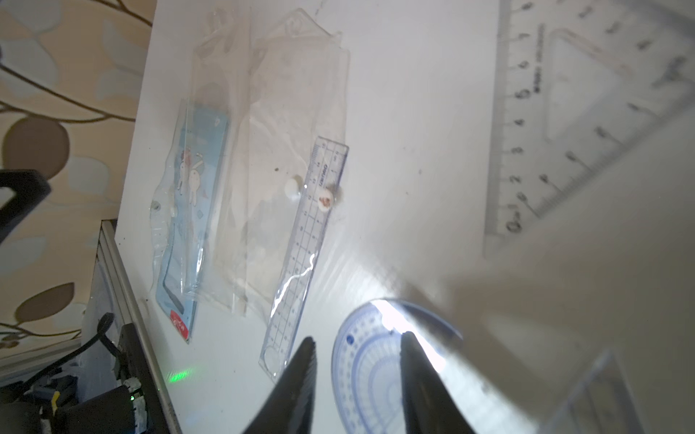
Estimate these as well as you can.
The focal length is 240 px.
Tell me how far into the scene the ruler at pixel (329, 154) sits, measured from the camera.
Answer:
14.5 centimetres
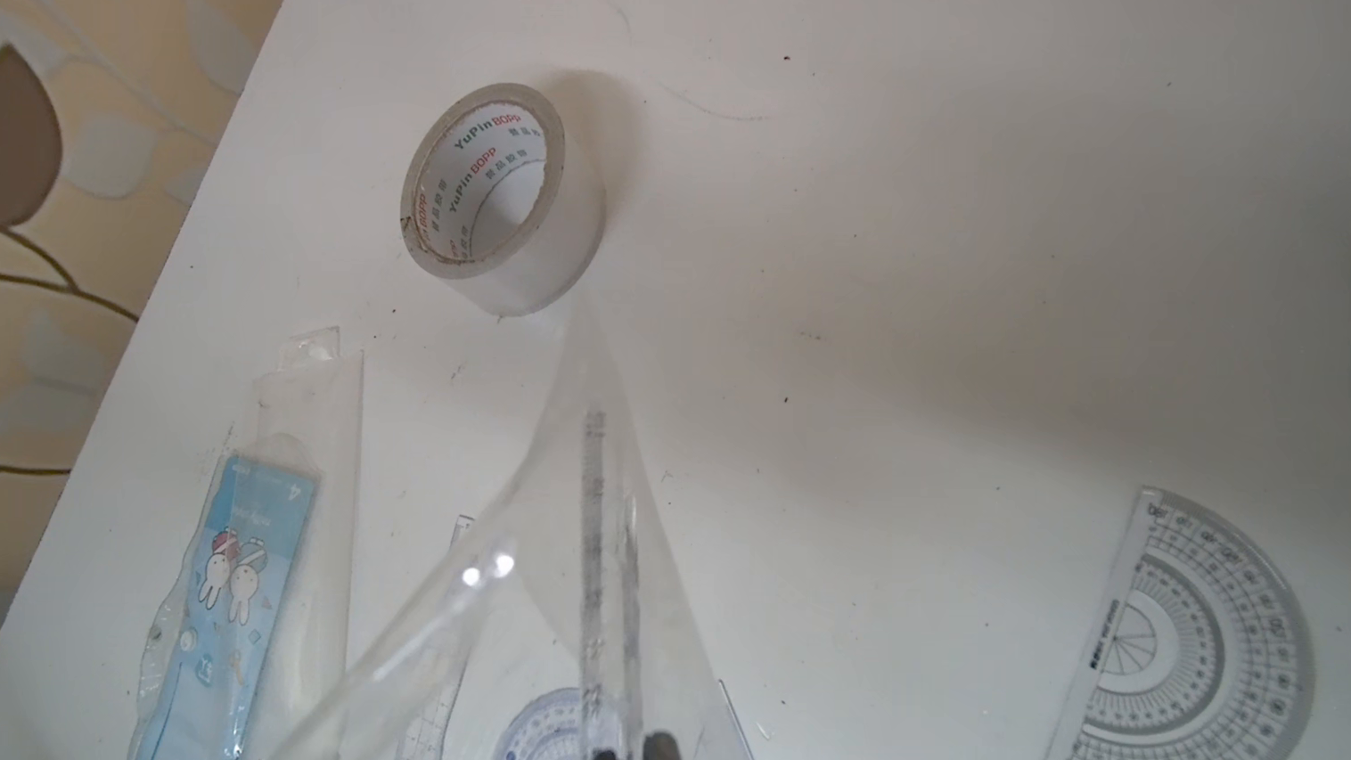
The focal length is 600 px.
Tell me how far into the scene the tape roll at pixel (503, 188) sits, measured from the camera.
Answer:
34.7 centimetres
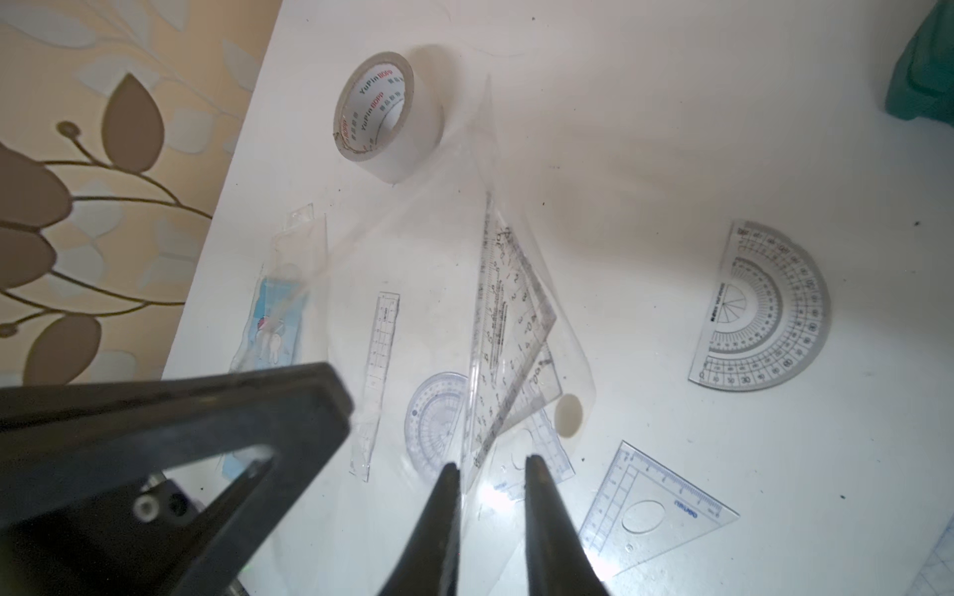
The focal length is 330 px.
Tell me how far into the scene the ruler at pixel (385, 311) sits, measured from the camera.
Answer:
32.0 centimetres
